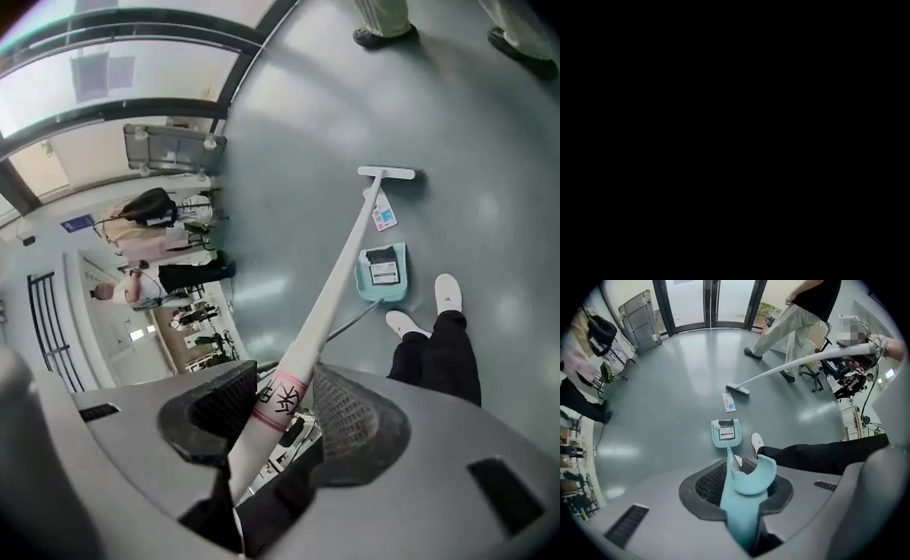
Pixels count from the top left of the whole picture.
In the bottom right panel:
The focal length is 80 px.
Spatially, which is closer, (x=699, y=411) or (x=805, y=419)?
(x=699, y=411)

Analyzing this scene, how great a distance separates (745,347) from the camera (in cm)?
111.9

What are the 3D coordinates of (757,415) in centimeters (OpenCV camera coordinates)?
(23.9, -3.7, 86.7)

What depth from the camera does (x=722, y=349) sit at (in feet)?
3.544

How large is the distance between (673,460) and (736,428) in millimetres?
673

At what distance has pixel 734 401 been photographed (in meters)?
0.867

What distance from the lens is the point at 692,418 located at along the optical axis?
755 millimetres

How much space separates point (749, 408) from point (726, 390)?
13.27 inches

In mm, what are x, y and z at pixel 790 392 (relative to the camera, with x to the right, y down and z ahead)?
(809, -409, 1065)

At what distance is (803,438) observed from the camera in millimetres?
898

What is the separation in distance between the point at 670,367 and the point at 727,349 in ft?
3.029

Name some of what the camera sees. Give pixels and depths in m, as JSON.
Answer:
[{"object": "pan", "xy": [726, 432], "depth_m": 0.743}]

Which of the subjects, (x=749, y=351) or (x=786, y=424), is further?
(x=749, y=351)

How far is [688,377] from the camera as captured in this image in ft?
2.808

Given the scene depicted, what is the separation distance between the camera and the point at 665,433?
0.671 meters

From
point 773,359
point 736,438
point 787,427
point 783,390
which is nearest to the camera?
point 736,438

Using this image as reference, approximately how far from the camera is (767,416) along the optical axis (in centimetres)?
88.5

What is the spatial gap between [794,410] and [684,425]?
1333 millimetres
